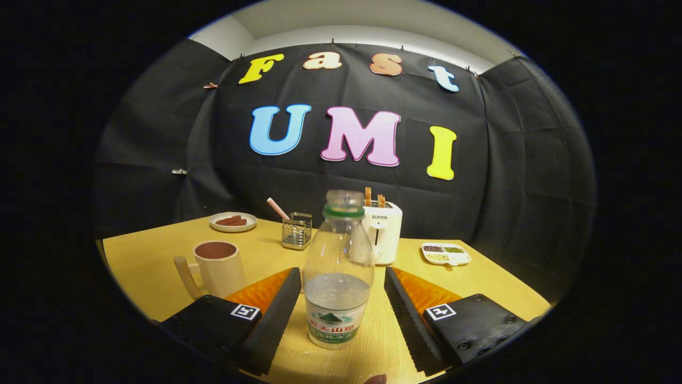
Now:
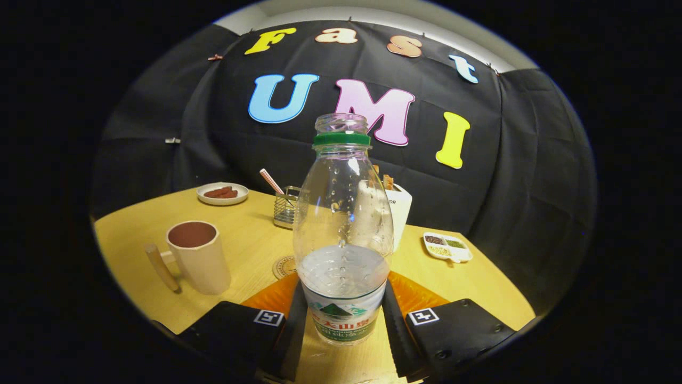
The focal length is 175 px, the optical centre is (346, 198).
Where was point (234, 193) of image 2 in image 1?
[244, 221]
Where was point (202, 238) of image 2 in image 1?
[225, 252]
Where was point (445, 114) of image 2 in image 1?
[431, 128]
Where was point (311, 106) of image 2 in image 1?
[307, 136]
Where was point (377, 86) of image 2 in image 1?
[365, 110]
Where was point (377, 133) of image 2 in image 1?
[369, 157]
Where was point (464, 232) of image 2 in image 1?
[465, 238]
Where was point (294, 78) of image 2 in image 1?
[288, 109]
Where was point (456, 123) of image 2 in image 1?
[443, 136]
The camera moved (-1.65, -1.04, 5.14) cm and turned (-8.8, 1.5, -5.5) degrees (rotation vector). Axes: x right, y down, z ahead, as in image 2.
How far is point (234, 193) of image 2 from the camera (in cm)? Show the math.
Match in image 1: (244, 221)
Lens distortion: too large to triangulate
Depth: about 53.8 cm
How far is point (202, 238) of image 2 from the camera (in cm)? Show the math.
Match in image 1: (225, 252)
Lens distortion: too large to triangulate
Depth: about 17.9 cm
